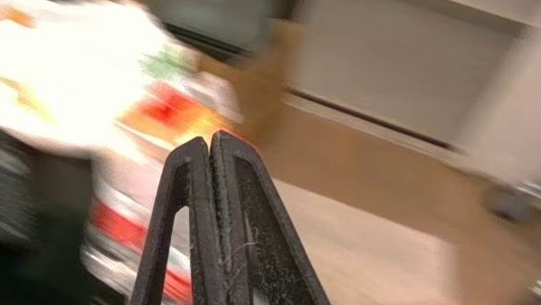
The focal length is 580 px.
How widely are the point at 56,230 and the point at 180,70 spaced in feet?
1.002

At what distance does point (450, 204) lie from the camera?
1.720 meters

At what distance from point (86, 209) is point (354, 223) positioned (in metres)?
0.987

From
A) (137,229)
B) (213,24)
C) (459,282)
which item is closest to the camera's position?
(137,229)

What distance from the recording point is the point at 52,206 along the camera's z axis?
619 millimetres

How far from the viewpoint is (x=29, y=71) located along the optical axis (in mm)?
671

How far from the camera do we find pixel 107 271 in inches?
21.51

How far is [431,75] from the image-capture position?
2.322 metres

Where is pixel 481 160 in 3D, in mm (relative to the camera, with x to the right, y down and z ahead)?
(599, 28, 1824)

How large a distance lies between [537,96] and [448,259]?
51.9 cm

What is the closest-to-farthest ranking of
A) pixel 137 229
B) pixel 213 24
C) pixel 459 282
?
1. pixel 137 229
2. pixel 459 282
3. pixel 213 24

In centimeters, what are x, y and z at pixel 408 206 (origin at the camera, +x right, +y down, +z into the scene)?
(36.0, 15.0, 165.3)

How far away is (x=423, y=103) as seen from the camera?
2.211 metres

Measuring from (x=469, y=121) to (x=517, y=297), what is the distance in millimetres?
833

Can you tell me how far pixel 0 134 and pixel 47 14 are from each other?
9.68 inches

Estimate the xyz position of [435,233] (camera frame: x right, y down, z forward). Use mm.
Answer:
(413, 211, 1584)

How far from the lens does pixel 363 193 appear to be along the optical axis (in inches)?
64.76

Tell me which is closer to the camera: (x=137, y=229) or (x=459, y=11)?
(x=137, y=229)

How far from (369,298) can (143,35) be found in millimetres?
785

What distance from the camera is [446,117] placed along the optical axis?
2159 millimetres

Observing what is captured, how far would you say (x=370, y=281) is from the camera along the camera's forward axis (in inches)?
53.53
